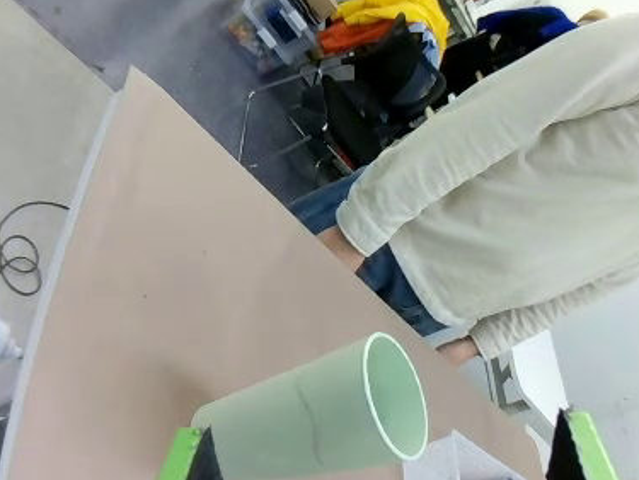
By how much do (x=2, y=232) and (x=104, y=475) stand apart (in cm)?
117.6

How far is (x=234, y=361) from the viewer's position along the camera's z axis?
52.1cm

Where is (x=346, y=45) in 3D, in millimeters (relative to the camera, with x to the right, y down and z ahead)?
(115, -864, 2627)

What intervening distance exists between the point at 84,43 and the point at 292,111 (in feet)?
4.307

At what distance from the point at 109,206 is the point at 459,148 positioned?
0.469 m

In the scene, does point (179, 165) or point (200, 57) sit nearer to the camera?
point (179, 165)

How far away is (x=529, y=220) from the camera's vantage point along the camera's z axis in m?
0.824

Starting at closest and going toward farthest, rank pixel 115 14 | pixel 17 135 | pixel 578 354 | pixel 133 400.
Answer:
pixel 133 400, pixel 17 135, pixel 115 14, pixel 578 354

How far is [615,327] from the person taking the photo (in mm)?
3361

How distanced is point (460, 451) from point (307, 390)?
432 millimetres

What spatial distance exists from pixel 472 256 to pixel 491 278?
48 mm

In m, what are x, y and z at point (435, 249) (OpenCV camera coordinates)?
(0.173, 0.013, 0.908)

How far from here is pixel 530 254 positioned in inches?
33.37

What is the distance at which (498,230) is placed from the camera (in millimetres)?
845

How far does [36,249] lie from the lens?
1.410 m

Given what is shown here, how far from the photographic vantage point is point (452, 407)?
3.003 feet

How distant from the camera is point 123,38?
6.736 ft

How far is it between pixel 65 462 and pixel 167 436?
0.094 meters

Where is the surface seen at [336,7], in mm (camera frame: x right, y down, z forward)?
(73, -1111, 2796)

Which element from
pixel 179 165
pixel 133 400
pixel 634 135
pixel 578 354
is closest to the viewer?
pixel 133 400

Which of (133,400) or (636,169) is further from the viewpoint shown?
(636,169)

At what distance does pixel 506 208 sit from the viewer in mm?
825

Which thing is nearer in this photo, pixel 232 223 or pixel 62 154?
pixel 232 223
